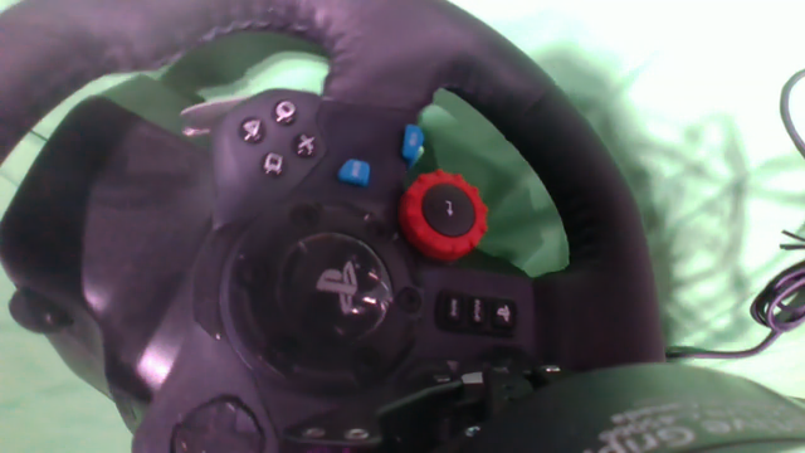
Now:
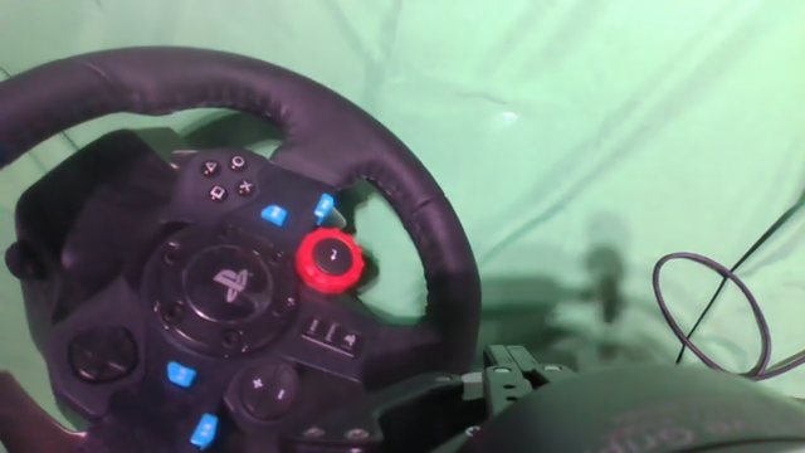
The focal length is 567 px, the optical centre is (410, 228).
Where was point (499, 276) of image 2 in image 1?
hidden
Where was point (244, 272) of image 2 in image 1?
[349, 266]
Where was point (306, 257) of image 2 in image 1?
[416, 220]
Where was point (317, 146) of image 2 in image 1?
[379, 60]
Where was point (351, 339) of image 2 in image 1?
[505, 311]
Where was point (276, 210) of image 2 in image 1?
[355, 166]
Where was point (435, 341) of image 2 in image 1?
[605, 284]
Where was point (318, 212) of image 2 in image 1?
[407, 152]
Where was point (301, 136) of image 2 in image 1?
[354, 50]
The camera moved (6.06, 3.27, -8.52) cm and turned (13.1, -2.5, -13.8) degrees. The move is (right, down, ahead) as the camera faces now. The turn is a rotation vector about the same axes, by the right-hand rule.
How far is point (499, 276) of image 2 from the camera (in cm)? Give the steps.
Match in image 1: hidden, so can't triangulate
Depth by eye ≈ 42.6 cm
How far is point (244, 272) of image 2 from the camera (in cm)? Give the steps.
Match in image 1: (349, 266)
Lens distortion: small
With the camera's turn undone = (349, 266) rotated by (-13.1, 2.5, 13.8) degrees = (348, 385)
Shift in y = 385 - 272 = 113 px
Pixels from centre = 385 - 228 = 157 px
Depth = (focal length · move down - pixels from centre · move ahead) / shift = (567 · 3.27 - 157 · (-8.52)) / 113 = (1854.09 - (-1337.64)) / 113 = 3191.73 / 113 = 28.2 cm
